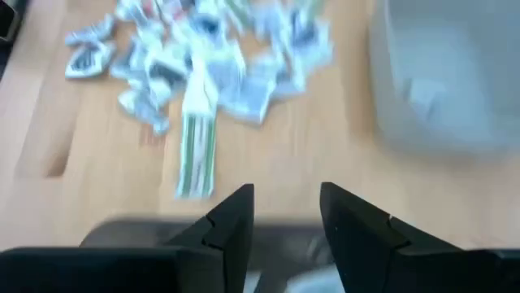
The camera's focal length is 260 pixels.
Input: Someone faces the lens and wants the small white packet at pixel x=87, y=65. Starting from the green-striped bandage strip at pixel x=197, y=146, which way should they reach, their right or left?
Output: Right
Input: A robot computes the horizontal offset from the green-striped bandage strip to the small white packet at pixel x=87, y=65 in image pixels, with x increasing rightward. Is that offset positive or negative?
Output: Negative
Input: If the robot turned its wrist camera as little as possible so that the grey bin at pixel x=444, y=41 just slipped out of view, would it turn left or right?
Output: Left
Input: If you swept your gaze across the photo from one side edge to the other, which edge, right or left, should you start from to reach the grey bin at pixel x=444, y=41 as late as possible?
Output: Left
